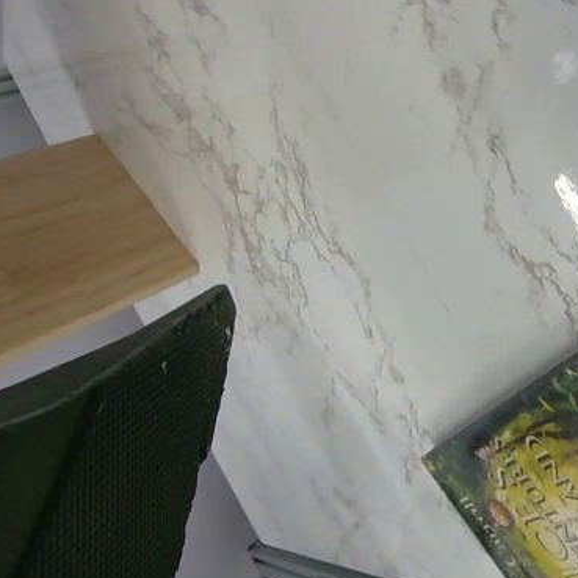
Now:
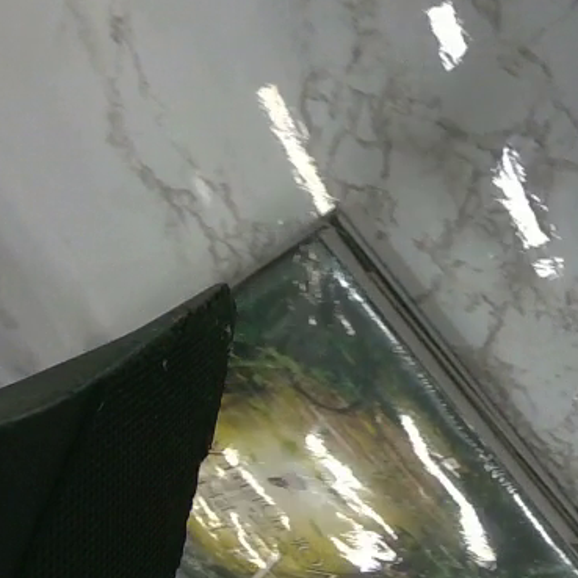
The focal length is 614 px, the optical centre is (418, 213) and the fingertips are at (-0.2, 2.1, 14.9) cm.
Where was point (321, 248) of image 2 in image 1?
out of view
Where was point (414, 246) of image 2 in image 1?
out of view
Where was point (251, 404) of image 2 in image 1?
out of view
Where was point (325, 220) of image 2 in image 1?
out of view
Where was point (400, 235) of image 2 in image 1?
out of view
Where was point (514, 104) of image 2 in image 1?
out of view
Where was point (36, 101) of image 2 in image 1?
[431, 203]
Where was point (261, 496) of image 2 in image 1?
out of view
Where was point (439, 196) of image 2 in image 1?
out of view
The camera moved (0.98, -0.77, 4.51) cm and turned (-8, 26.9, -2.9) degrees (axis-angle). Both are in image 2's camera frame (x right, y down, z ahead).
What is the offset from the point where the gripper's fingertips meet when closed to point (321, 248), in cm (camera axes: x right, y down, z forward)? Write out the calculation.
Same point in image 1: out of view, so can't triangulate
Depth ≈ 17.3 cm
Right of the camera = (x - centre x) · depth / focal length = (321 - 418) · 17.3 / 614 = -2.7 cm
Down from the camera = (y - centre y) · depth / focal length = (248 - 213) · 17.3 / 614 = 1.0 cm
From the fingertips = (right, down, depth) - fingertips = (-2.7, 1.0, 17.3) - (-0.2, 2.1, 14.9) = (-2.5, -1.1, 2.4) cm
Between the fingers? no
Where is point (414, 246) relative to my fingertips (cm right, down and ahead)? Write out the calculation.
Same point in image 1: out of view, so can't triangulate
Depth ≈ 17.6 cm
Right of the camera = (x - centre x) · depth / focal length = (414 - 418) · 17.6 / 614 = -0.1 cm
Down from the camera = (y - centre y) · depth / focal length = (246 - 213) · 17.6 / 614 = 0.9 cm
From the fingertips = (right, down, depth) - fingertips = (-0.1, 0.9, 17.6) - (-0.2, 2.1, 14.9) = (0.1, -1.2, 2.7) cm
Between the fingers? no
